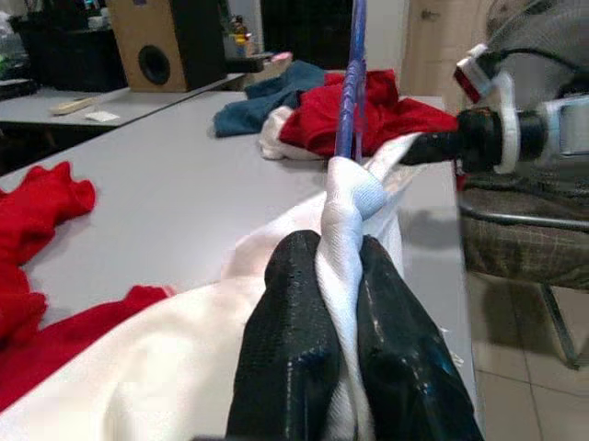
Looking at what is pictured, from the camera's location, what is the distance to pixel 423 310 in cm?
6.6

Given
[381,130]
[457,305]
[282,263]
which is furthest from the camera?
[381,130]

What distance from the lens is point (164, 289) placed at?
330mm

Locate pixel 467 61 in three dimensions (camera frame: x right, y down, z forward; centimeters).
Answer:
(15.8, -14.8, 34.3)

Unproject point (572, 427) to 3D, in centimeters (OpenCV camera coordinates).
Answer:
(68.6, 51.9, 92.9)

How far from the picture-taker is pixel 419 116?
0.68m

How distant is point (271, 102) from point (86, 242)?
462 millimetres

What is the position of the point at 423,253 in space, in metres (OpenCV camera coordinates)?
(0.131, 0.034, 0.387)

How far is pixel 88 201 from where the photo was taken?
514 millimetres

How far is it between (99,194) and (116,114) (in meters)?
0.49

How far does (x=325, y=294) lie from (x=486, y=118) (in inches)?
13.26

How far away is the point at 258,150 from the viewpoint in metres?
0.68

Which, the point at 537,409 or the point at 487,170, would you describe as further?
the point at 537,409

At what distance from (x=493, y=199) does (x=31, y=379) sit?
1.09 metres

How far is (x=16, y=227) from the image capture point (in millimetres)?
399

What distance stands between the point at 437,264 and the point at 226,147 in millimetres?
463

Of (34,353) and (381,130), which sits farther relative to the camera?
(381,130)

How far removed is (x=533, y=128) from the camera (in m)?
0.33

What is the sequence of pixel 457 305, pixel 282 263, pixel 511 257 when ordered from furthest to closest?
pixel 511 257
pixel 457 305
pixel 282 263

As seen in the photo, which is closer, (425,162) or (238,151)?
(425,162)

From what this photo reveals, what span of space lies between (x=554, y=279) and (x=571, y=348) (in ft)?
1.09

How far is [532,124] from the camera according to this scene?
33.3cm

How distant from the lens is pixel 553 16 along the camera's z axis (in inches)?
34.27
